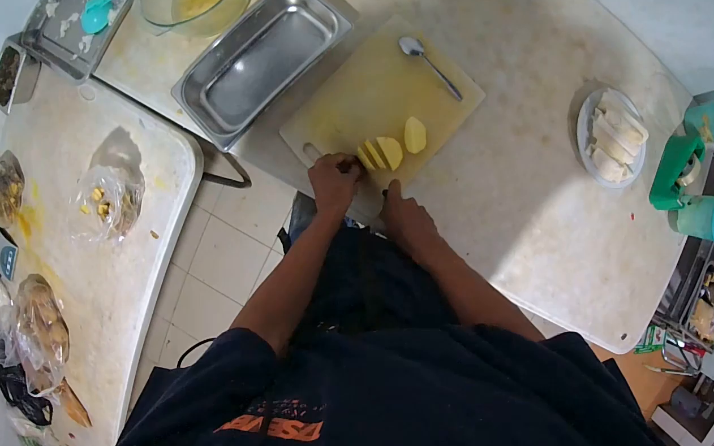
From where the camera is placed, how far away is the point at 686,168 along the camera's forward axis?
540 millimetres

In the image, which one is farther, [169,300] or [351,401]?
[169,300]

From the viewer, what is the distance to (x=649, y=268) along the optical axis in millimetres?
669

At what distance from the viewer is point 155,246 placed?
0.662m

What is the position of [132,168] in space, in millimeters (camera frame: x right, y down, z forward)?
(-486, -110, 636)

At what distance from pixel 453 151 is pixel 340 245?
0.285m

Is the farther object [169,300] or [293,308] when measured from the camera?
[169,300]

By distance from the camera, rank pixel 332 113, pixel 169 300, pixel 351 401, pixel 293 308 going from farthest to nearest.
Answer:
pixel 169 300 > pixel 332 113 > pixel 293 308 > pixel 351 401

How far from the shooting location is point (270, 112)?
2.081 ft

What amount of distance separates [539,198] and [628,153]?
258 mm

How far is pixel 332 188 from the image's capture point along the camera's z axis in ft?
1.764

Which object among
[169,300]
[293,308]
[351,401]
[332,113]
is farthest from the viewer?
[169,300]

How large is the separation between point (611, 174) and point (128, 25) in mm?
1164

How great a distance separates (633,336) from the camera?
2.257ft

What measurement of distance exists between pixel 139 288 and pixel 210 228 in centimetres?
77.6

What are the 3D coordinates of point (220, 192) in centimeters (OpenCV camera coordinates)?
(-58.6, -12.3, 141.7)

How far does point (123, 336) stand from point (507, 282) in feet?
2.998

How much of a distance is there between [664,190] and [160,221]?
1.220 meters

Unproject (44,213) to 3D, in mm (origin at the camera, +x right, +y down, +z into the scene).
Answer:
(-847, -4, 660)

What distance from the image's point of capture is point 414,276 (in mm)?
485

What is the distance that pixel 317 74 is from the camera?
0.619m

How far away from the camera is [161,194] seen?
64.2 centimetres
